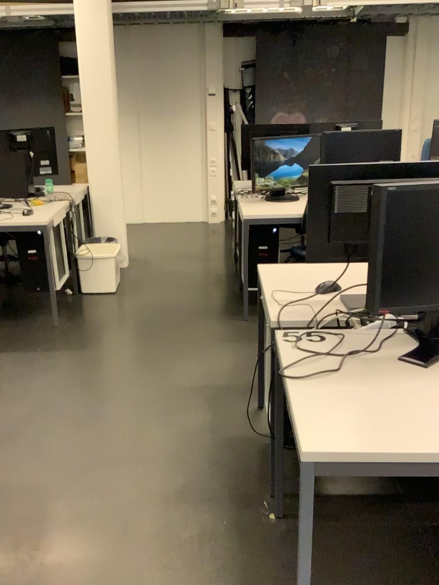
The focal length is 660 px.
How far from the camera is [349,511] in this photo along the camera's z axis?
242cm

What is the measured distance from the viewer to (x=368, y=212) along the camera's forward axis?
234 centimetres

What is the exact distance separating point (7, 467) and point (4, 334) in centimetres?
172

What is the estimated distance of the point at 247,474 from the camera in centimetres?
272

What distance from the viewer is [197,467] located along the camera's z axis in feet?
9.06

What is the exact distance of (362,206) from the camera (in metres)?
2.40

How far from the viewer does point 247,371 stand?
372 cm

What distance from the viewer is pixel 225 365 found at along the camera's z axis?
3.80m

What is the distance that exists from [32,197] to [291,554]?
129 inches

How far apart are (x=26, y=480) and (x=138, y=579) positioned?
786 millimetres

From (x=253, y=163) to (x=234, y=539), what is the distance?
10.2 feet

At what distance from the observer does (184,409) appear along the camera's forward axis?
3.29 metres

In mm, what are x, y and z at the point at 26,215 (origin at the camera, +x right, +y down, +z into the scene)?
(-1288, -510, 4416)

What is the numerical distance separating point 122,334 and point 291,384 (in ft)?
8.47

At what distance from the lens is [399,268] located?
6.28ft

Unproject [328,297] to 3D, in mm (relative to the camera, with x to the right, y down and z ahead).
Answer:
(417, 18, 2563)

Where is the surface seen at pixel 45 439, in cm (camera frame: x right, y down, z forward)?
(-80, 67, 299)
